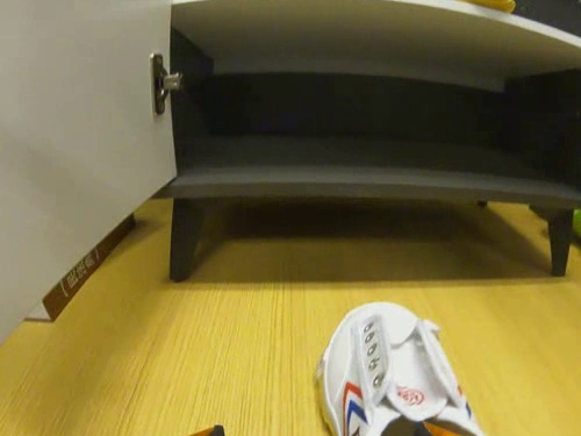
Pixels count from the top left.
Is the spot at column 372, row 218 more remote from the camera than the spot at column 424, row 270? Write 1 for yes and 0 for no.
1

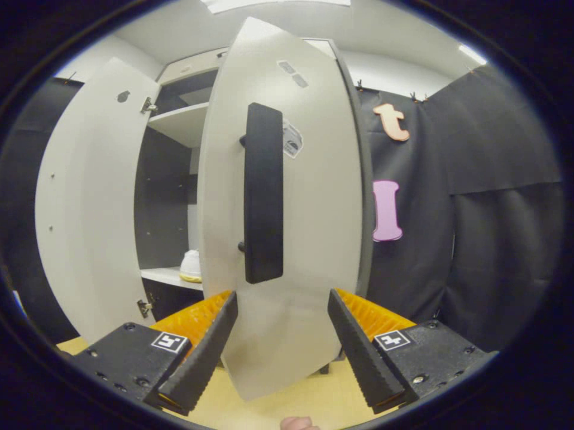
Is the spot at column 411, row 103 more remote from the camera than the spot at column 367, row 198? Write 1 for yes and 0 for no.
1

